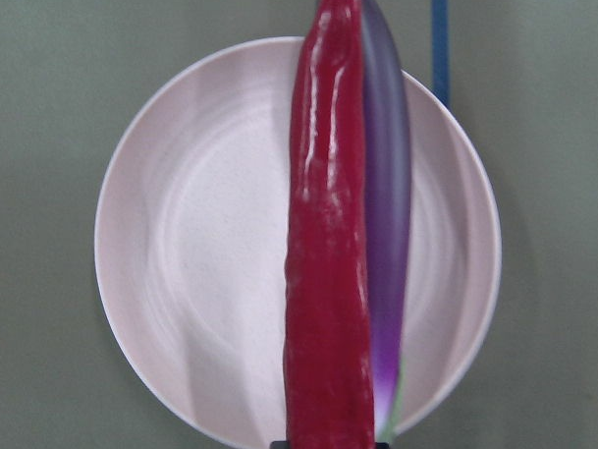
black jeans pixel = Black jeans not found.
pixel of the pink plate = (182, 262)
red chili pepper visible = Yes.
